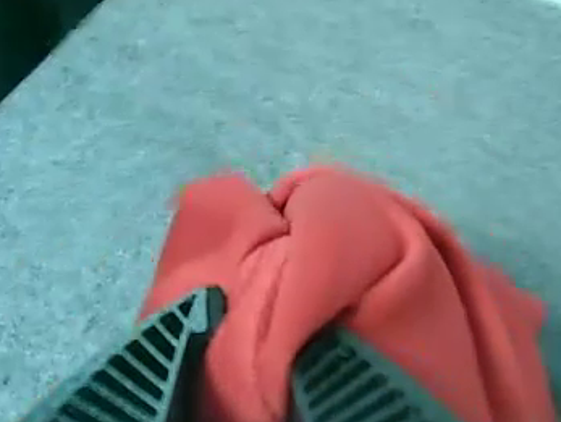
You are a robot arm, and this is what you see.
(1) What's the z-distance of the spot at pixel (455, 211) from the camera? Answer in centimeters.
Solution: Its depth is about 39.4 cm.
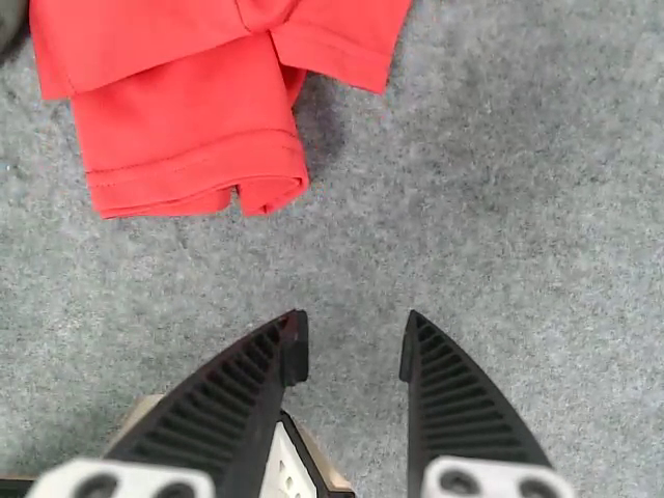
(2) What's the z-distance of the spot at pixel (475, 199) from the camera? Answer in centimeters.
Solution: Its depth is about 24.1 cm.
